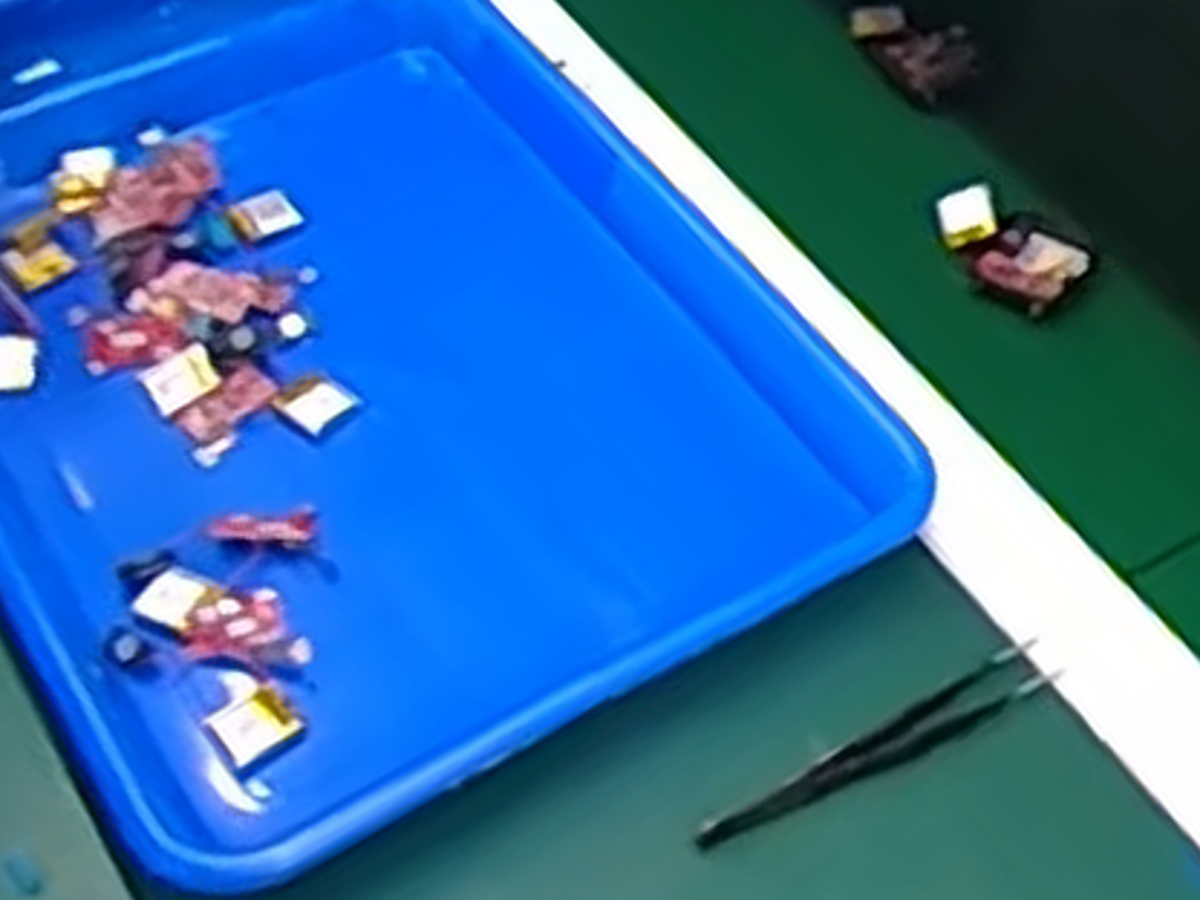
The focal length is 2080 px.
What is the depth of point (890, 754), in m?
0.578
